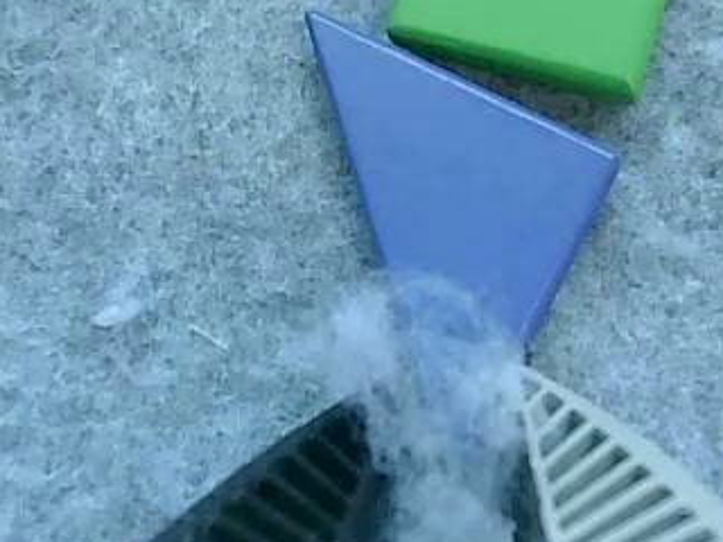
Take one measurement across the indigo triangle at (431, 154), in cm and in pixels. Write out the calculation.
Real span ≈ 2.6 cm
Endpoints: (379, 260), (468, 82)
Span in the image = √((468 - 379)² + (260 - 82)²) = 199 px
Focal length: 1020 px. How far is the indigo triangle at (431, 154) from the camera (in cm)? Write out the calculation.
Depth = focal length × real span / span in the image = 1020 × 2.6 / 199 = 13.3 cm
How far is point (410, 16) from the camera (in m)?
0.13
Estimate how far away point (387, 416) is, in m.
0.12
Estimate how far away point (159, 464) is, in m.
0.14
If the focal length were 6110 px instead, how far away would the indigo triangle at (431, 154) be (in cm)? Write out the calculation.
Depth = focal length × real span / span in the image = 6110 × 2.6 / 199 = 79.8 cm
